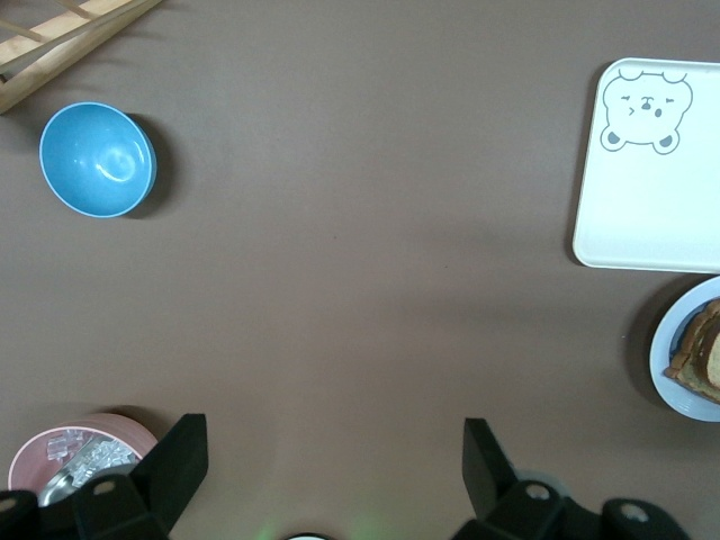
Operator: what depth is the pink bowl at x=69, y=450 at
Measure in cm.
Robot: 61.3
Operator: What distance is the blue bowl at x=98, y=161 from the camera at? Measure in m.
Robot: 0.558
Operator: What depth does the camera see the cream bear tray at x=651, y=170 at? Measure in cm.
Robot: 57.7
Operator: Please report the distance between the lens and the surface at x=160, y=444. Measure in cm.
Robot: 12.6
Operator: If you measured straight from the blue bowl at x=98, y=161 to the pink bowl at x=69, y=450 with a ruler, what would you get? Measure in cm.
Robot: 40.7
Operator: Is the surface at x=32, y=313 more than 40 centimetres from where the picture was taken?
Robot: yes
